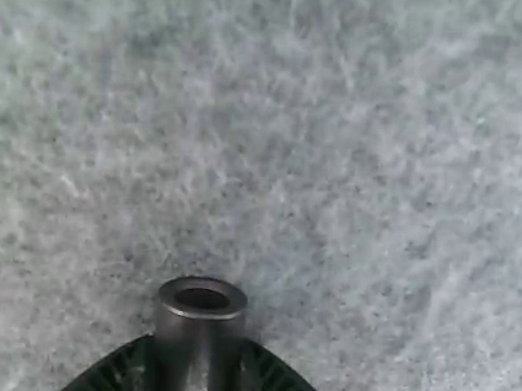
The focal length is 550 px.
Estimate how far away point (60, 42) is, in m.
0.11
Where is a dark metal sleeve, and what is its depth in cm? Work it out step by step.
Location: (199, 321)
Edge pixels: (157, 363), (237, 371)
Size in pixels = √((237 - 157)² + (371 - 363)²) = 80 px
Real size ≈ 1.7 cm
Distance = focal length · real size / size in pixels = 550 · 1.7 / 80 = 11.7 cm
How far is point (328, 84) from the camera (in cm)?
11.0
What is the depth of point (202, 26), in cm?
10.6
